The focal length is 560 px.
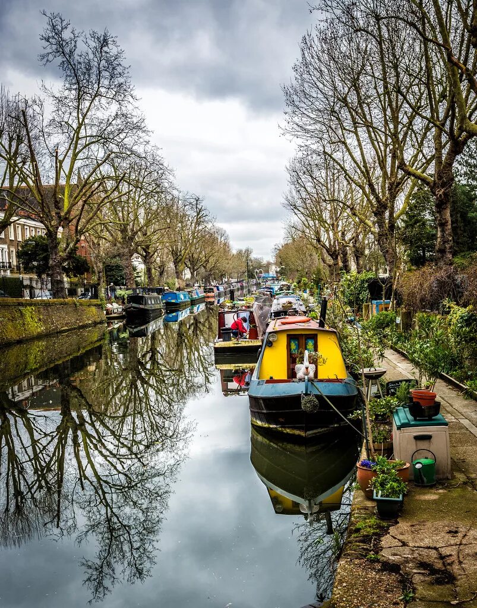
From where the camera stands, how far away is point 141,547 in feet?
24.4

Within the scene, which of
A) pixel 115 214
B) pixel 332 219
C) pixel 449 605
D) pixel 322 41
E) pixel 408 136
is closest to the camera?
pixel 449 605

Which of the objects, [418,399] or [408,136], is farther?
[408,136]

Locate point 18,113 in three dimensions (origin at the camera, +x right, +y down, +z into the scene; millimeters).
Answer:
(-11772, -10201, 29734)

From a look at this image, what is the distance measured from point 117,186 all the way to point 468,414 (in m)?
26.5

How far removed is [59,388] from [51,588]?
1128cm

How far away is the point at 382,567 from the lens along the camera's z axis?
17.4 feet

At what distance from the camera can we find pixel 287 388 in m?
10.8

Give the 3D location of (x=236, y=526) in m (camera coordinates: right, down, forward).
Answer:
(-0.03, 3.21, 8.02)

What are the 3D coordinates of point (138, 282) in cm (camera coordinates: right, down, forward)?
(-1355, -285, 7512)

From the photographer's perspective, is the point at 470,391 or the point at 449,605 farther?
the point at 470,391

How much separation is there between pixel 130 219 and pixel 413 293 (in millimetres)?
37892

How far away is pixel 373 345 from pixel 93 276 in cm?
5185

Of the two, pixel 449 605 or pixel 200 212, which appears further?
pixel 200 212

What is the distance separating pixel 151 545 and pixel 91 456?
12.6ft

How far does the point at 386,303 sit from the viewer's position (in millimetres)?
27281

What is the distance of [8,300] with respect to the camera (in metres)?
26.1

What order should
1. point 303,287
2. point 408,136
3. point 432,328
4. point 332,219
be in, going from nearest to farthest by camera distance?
point 432,328, point 408,136, point 332,219, point 303,287

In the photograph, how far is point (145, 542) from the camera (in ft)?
24.8

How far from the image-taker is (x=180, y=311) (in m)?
58.8

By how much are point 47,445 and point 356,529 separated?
749 centimetres

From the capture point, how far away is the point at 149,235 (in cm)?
5041

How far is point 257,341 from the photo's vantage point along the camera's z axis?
2478 centimetres
